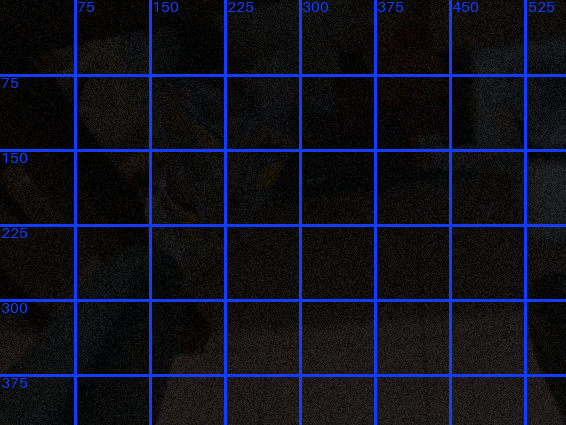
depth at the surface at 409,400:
856 mm
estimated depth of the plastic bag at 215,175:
1056 mm
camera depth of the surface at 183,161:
1127 mm
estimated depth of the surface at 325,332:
995 mm
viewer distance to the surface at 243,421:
919 mm
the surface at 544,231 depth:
972 mm
